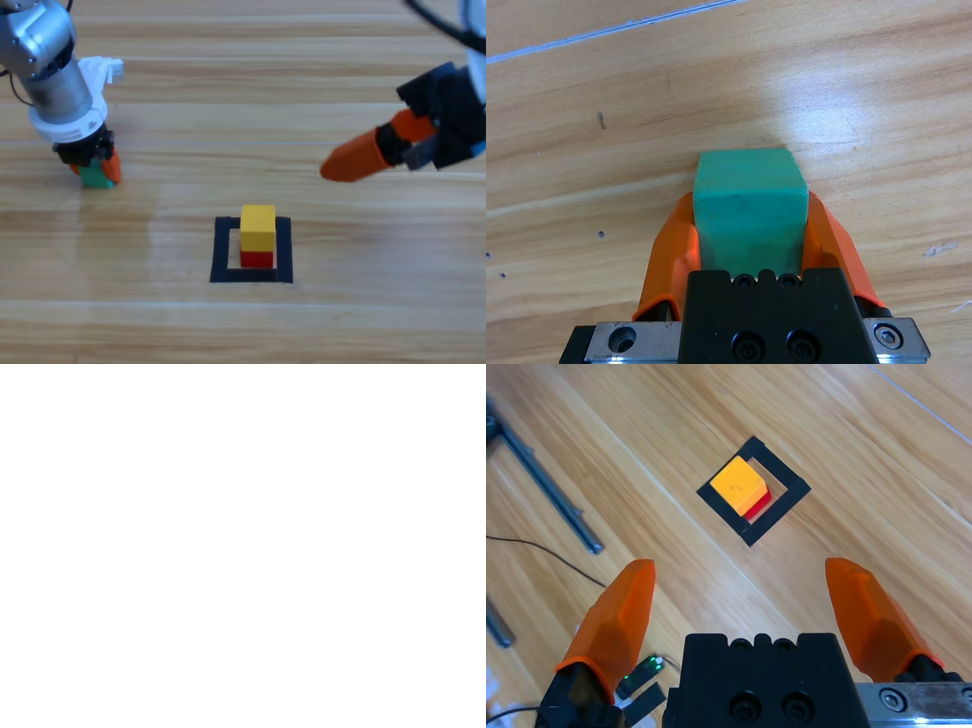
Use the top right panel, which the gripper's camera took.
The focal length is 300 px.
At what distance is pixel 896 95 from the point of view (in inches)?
4.99

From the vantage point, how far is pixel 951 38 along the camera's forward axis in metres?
0.12

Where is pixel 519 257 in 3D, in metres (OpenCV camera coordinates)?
(-0.119, 0.042, 0.169)

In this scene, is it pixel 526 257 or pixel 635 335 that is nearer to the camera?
pixel 635 335

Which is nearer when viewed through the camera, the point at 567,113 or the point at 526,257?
the point at 567,113

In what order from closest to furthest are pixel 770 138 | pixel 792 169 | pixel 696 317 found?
pixel 696 317
pixel 792 169
pixel 770 138

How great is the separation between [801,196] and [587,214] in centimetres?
11.2

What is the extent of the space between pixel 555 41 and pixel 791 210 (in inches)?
4.49

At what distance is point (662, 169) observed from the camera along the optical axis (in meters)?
0.14

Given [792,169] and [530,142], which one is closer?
[792,169]

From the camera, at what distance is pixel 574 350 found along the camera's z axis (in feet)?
0.23

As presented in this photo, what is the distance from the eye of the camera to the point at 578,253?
6.58 inches

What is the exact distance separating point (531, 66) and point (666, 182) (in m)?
0.07

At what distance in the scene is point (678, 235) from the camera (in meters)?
0.10

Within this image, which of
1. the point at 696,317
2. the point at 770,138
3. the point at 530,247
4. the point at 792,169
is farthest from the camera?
the point at 530,247

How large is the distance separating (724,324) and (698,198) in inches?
1.83

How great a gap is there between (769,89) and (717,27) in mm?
32

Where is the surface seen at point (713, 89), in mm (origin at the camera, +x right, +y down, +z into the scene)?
(-6, -40, 126)

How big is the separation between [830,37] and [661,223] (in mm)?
116

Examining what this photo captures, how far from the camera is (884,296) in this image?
18.1cm

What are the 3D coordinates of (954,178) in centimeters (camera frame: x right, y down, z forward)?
(11.1, -0.3, 14.4)

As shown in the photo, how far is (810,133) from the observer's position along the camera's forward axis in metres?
0.14

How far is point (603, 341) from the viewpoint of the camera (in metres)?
0.07
